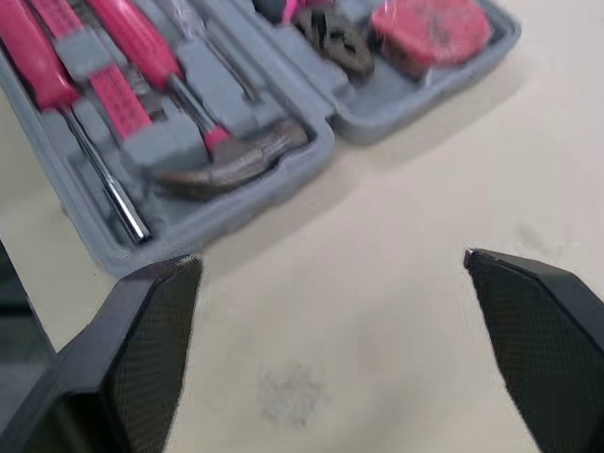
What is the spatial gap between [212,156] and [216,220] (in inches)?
1.42

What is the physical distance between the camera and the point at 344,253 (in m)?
0.188

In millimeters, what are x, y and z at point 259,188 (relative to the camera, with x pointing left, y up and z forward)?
(19, 17, 181)

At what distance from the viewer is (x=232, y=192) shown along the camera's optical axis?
185 millimetres

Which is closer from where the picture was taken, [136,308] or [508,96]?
[136,308]

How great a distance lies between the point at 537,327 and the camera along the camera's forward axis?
0.074 m

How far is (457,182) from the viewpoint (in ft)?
0.676

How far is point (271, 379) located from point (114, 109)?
148 mm

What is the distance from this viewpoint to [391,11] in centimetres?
22.6

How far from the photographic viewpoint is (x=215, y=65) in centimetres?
21.5

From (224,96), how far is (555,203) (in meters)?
0.175

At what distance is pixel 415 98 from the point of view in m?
0.205

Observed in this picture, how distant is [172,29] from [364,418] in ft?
0.741

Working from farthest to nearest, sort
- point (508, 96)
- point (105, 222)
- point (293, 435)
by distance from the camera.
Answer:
point (508, 96) → point (105, 222) → point (293, 435)

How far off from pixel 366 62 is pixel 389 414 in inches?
6.68

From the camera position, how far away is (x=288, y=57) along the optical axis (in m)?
0.216

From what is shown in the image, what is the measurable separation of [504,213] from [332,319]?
10.1 cm

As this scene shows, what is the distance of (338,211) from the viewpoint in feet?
0.646

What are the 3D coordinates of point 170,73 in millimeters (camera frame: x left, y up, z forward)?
(69, 80, 210)

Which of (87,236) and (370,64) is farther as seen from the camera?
(370,64)

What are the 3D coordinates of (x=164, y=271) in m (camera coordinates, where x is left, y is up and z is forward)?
(0.028, -0.009, 0.082)

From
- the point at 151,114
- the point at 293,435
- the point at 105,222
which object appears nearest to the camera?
the point at 293,435

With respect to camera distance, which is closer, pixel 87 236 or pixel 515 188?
pixel 87 236
